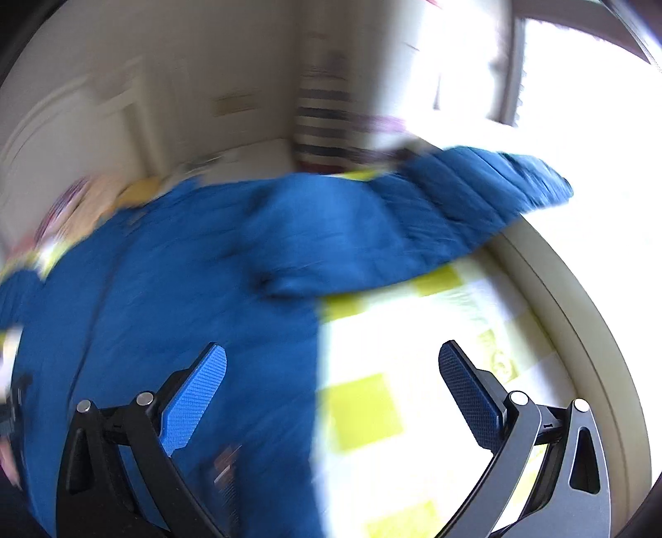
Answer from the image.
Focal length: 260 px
how far away is the spot at pixel 144,313 from the camera in this shot Answer: about 21.5cm
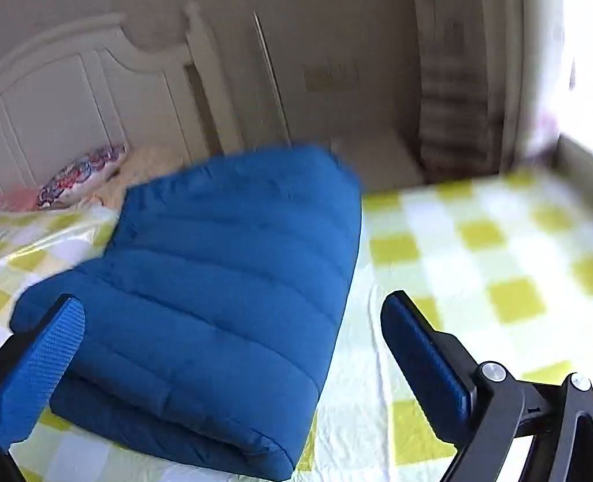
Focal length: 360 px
how far away is the spot at pixel 54,89 from the camera in this shot Answer: about 116.6cm
